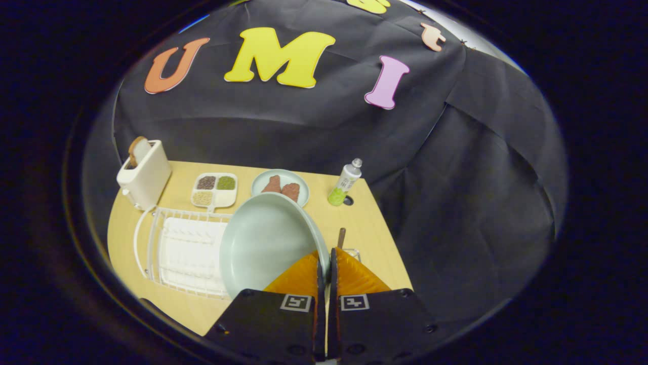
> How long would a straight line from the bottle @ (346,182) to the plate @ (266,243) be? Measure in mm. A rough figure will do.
364 millimeters
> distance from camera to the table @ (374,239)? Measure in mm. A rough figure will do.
543 millimeters
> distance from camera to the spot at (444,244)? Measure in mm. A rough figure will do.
663 millimeters
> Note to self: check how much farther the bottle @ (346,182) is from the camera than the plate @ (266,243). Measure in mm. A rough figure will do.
319 millimeters
